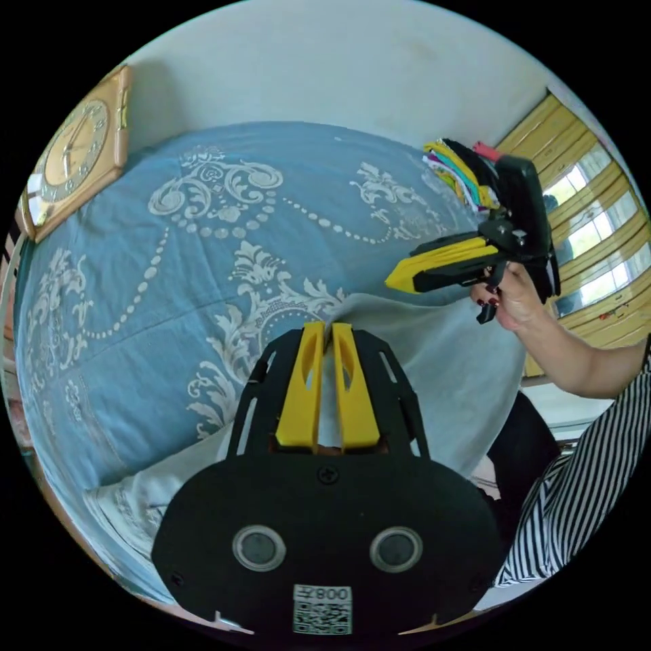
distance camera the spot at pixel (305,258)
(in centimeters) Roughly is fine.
28
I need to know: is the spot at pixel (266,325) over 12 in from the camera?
no
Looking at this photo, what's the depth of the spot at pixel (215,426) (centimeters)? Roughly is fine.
18
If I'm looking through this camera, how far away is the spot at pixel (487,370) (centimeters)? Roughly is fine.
32
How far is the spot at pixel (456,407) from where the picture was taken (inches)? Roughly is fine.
11
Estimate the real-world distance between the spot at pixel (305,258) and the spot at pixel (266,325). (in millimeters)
122
